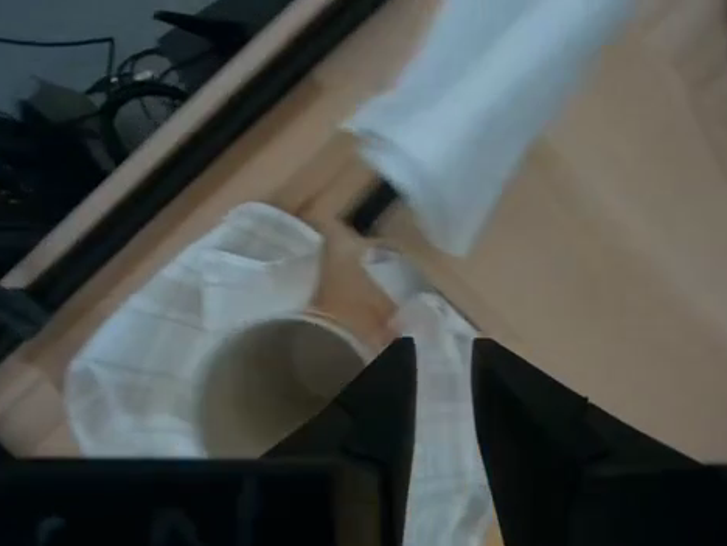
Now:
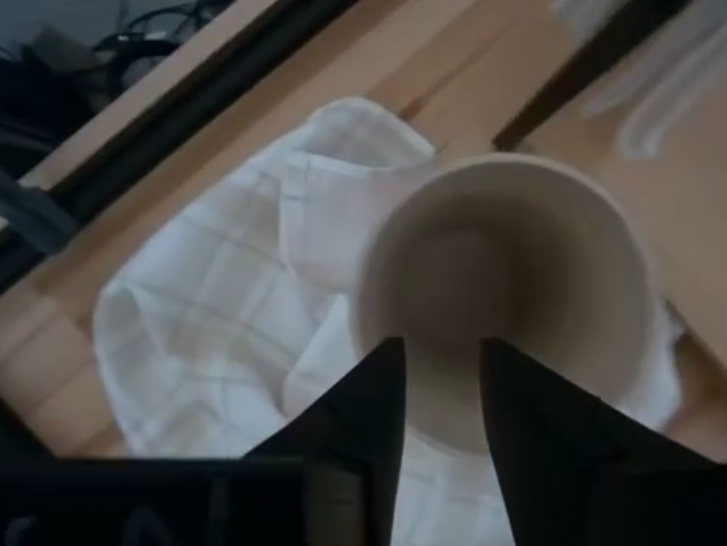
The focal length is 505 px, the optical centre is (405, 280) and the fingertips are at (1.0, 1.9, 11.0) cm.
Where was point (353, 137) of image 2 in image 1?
[257, 235]
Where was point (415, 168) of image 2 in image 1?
[308, 256]
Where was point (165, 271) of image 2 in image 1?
[116, 349]
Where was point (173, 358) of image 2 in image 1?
[126, 416]
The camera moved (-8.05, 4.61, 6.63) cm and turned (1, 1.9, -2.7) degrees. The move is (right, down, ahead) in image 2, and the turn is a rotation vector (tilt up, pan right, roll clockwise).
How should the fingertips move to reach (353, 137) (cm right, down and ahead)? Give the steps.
Match in image 1: (257, 235)
Lens distortion: small
Corrected for the turn = (257, 235) rotated by (-1, -1.9, 2.7) degrees = (241, 236)
Disparity in x = 241 − 353 = -112 px
Pixels from centre = 241 − 405 = -164 px
Depth = (focal length × move right − pixels from centre × move ahead) ÷ disparity = (505 × (-8.05) − (-164) × 6.63) ÷ (-112) = (-4065.25 − (-1087.32)) ÷ (-112) = -2977.93 ÷ (-112) = 26.6 cm
Right of the camera = (x − centre x) × depth ÷ focal length = (353 − 405) × 26.6 ÷ 505 = -2.7 cm
Down from the camera = (y − centre y) × depth ÷ focal length = (137 − 280) × 26.6 ÷ 505 = -7.5 cm
Offset = (right, down, depth) − fingertips = (-2.7, -7.5, 26.6) − (1.0, 1.9, 11.0) = (-3.7, -9.4, 15.6) cm
Between the fingers? no
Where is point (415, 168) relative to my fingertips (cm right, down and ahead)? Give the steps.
Match in image 1: (308, 256)
Lens distortion: small
Corrected for the turn = (308, 256) rotated by (-1, -1.9, 2.7) degrees = (292, 260)
Disparity in x = 292 − 415 = -123 px
Pixels from centre = 292 − 405 = -113 px
Depth = (focal length × move right − pixels from centre × move ahead) ÷ disparity = (505 × (-8.05) − (-113) × 6.63) ÷ (-123) = (-4065.25 − (-749.19)) ÷ (-123) = -3316.06 ÷ (-123) = 27.0 cm
Right of the camera = (x − centre x) × depth ÷ focal length = (415 − 405) × 27.0 ÷ 505 = 0.5 cm
Down from the camera = (y − centre y) × depth ÷ focal length = (168 − 280) × 27.0 ÷ 505 = -6.0 cm
Offset = (right, down, depth) − fingertips = (0.5, -6.0, 27.0) − (1.0, 1.9, 11.0) = (-0.5, -7.9, 16.0) cm
Between the fingers? no
